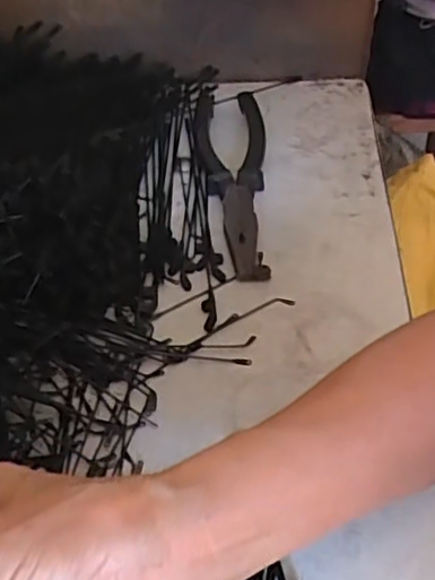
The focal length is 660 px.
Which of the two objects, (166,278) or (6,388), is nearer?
(6,388)

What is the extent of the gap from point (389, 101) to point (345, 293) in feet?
2.20

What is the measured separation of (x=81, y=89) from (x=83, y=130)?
75 mm

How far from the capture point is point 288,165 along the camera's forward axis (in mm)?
501

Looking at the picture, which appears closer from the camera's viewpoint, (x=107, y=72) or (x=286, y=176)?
(x=286, y=176)

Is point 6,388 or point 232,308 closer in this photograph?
point 6,388

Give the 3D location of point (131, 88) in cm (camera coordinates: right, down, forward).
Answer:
(-7.2, -16.9, 55.1)

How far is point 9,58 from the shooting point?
539mm

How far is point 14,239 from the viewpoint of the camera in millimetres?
400

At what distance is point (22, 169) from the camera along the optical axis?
0.43m

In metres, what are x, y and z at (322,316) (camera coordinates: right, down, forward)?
(0.064, 0.016, 0.403)

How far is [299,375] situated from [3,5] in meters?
0.39

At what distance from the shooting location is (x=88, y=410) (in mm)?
372

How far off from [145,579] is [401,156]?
0.77 meters

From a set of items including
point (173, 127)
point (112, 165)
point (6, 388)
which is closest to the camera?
point (6, 388)

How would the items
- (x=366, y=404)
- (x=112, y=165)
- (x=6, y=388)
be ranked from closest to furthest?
(x=366, y=404), (x=6, y=388), (x=112, y=165)

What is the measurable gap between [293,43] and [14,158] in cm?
25.9

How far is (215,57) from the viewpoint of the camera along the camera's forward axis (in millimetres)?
564

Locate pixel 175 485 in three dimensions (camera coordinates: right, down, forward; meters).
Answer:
(-0.015, 0.070, 0.243)

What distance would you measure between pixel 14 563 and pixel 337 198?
1.076 ft

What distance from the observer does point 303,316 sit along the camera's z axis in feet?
1.32

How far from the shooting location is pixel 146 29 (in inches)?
21.72

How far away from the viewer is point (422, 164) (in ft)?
2.36
